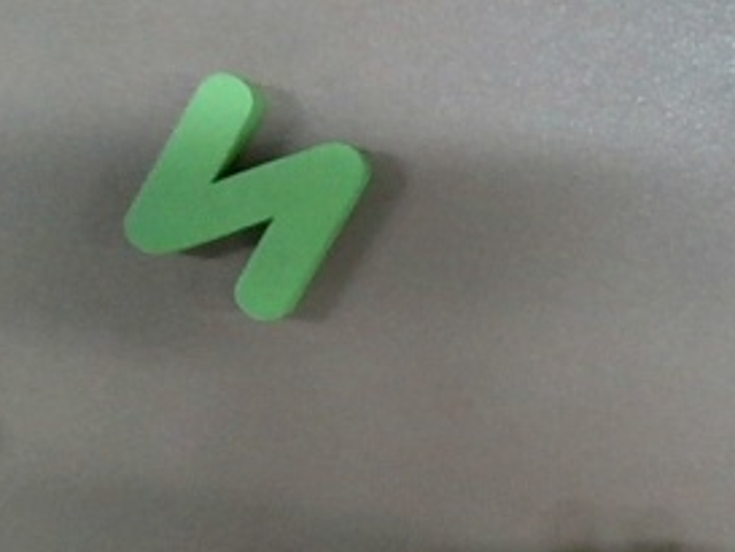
The surface at (483, 173) is how far from the camera? Roughly is fine. Answer: Approximately 17 centimeters
Is the surface at (553, 437) in excess of 24 centimeters from the lens? Yes or no? Answer: No
how far away is the surface at (1, 526) from the camera in this shot
Roughly is fine. Answer: Approximately 19 centimeters
What distance separates the surface at (316, 475) from the camera? Roughly is fine. Answer: Approximately 18 centimeters
Report the depth value at the surface at (706, 270). Roughly is fine. Answer: Approximately 17 centimeters
Could you check if the surface at (76, 173) is closer to the camera than 26 centimeters? Yes or no? Answer: Yes
How far is the surface at (321, 68) from me, looking through this camera? Roughly is fine. Answer: Approximately 17 centimeters
